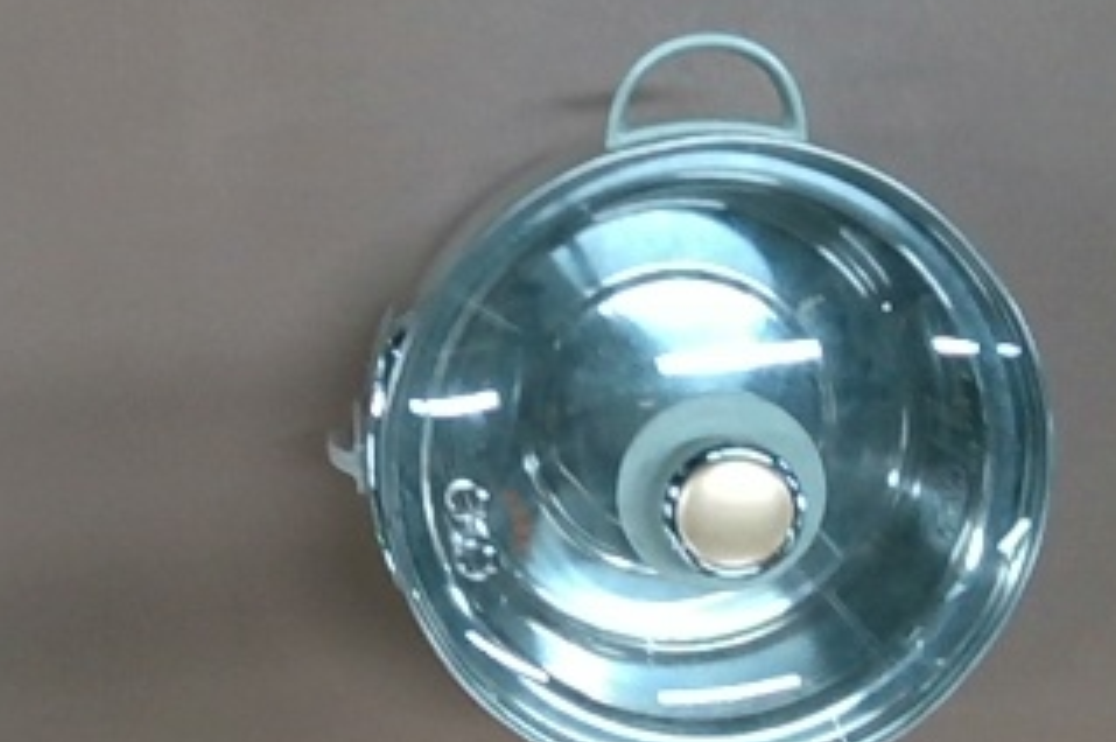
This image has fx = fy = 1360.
width of the lidded steel pot @ (715, 502) = 23.9 centimetres.
